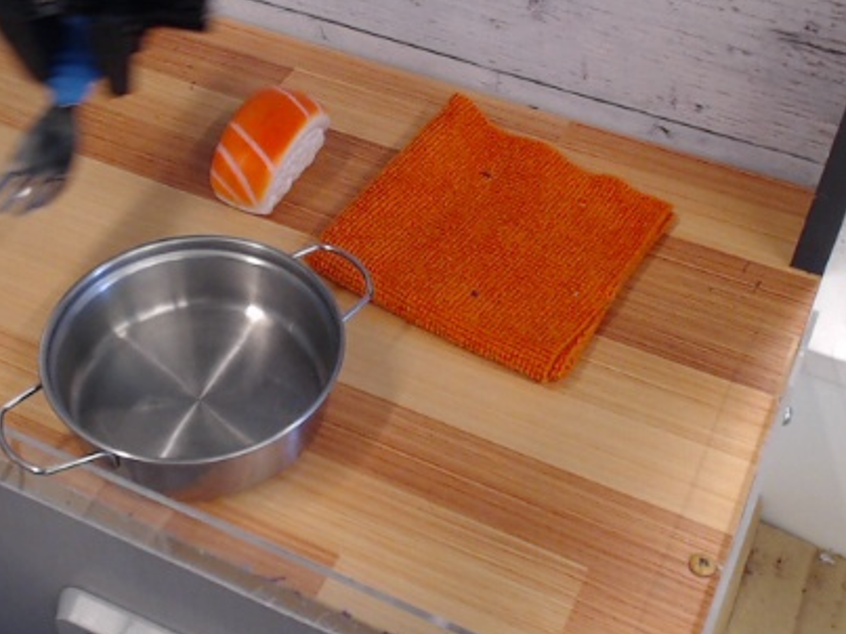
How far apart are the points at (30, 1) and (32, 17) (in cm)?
1.0
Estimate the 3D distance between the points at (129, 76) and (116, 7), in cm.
3.8
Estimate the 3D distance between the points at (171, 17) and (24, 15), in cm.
5.2
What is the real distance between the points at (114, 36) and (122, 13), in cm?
1.2
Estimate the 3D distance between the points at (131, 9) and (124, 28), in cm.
0.7
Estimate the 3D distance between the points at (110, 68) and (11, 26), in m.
0.038
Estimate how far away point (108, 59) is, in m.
0.462
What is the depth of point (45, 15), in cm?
47.6
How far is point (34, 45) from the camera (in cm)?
46.8
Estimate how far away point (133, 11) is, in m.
0.445
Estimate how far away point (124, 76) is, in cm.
47.1
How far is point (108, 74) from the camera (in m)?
0.471
